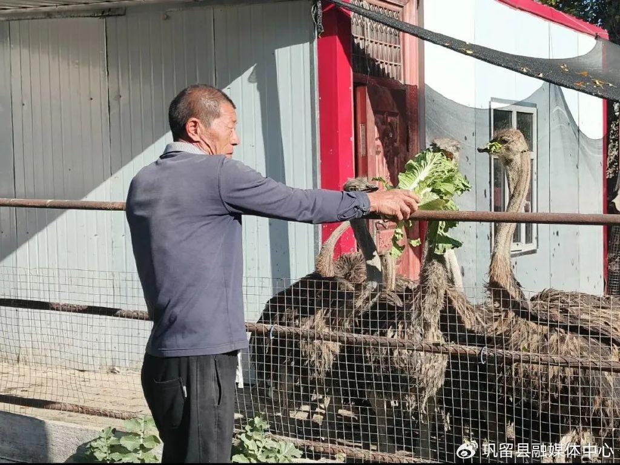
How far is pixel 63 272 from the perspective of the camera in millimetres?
7410

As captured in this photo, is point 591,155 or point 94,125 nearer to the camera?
point 94,125

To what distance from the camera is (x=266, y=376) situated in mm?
5188

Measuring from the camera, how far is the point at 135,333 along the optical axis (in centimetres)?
713

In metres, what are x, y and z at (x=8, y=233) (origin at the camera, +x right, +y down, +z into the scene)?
(-2.85, 0.01, 7.77)

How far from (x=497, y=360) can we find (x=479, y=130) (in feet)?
15.9

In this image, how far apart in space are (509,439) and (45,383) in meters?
4.05

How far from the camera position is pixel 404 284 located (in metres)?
5.11

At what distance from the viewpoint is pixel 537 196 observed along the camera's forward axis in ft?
31.3

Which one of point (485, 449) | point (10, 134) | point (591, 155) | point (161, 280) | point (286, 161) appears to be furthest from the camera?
point (591, 155)

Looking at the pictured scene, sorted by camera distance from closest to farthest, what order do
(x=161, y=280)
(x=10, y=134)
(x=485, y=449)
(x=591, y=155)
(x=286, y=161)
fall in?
(x=161, y=280)
(x=485, y=449)
(x=286, y=161)
(x=10, y=134)
(x=591, y=155)

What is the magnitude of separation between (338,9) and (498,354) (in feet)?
10.8

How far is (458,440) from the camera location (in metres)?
4.60

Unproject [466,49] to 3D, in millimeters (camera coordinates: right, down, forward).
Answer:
(1054, -1233, 5531)

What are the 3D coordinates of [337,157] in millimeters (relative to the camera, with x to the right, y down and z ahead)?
(208, -570, 6215)

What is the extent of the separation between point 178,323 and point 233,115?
2.90 feet

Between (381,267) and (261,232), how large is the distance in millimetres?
2027

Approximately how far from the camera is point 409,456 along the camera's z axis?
14.8 ft

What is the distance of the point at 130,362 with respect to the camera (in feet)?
23.2

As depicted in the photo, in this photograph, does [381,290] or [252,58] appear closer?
[381,290]

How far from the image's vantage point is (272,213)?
3250 millimetres

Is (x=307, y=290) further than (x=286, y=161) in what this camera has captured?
No

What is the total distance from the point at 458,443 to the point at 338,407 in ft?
2.42
